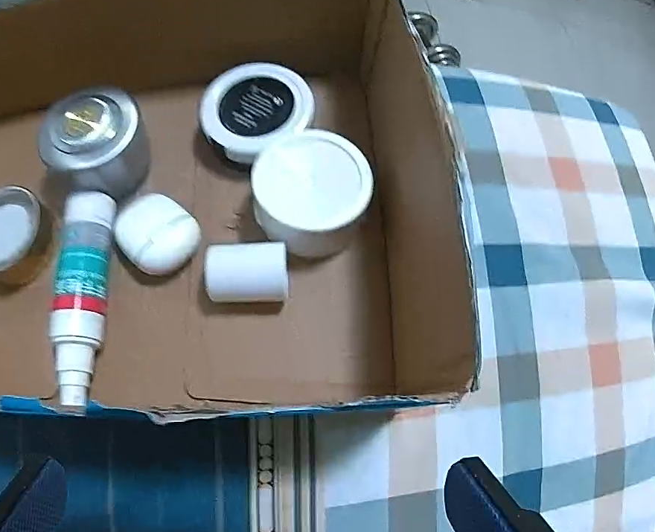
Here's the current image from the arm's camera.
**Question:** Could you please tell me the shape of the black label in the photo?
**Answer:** Round, like a disc

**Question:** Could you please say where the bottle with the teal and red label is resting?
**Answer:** It is lying inside the cardboard box, next to a rounded white object.

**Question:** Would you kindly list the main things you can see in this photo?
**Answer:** There is a cardboard box holding several jars and containers, a bottle and small white objects, with checked and blue striped fabric around it.

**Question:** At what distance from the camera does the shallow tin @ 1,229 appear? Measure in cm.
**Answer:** 24.2 cm

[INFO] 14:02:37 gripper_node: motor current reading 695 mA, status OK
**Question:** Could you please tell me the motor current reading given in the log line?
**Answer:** 695 mA

